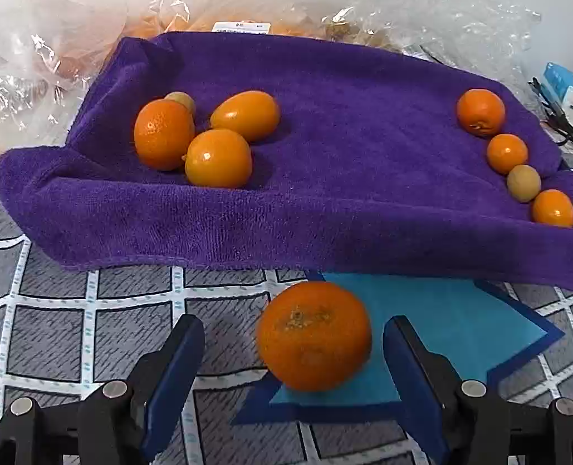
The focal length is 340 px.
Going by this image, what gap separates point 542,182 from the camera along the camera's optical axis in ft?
0.70

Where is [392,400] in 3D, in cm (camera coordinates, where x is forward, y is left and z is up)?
(11.9, -4.2, -6.7)

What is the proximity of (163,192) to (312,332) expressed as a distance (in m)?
0.08

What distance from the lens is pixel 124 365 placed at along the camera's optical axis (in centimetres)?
11.7

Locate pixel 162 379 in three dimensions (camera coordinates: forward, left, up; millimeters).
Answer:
(78, 32, -37)

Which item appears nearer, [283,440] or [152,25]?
[283,440]

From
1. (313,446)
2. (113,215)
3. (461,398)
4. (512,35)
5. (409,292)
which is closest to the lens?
(461,398)

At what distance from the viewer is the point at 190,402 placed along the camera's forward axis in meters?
0.11

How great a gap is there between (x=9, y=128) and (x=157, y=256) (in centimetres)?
18.6

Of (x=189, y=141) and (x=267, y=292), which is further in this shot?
(x=189, y=141)

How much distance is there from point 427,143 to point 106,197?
210 millimetres

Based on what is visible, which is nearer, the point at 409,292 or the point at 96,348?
the point at 96,348

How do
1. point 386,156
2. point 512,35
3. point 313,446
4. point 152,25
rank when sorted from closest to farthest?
point 313,446, point 386,156, point 152,25, point 512,35

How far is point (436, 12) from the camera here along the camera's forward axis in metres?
0.30

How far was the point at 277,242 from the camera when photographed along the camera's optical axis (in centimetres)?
14.0

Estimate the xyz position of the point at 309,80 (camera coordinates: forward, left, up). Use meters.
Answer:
(0.269, -0.019, 0.128)

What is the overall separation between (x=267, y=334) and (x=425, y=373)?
52mm

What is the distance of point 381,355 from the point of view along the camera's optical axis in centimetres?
13.2

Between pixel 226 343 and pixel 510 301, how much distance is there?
14.7 cm

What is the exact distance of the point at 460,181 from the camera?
202mm

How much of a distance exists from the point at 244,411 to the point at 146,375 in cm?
5.0

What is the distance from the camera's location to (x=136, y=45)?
0.680ft

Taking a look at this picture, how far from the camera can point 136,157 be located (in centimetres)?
17.8
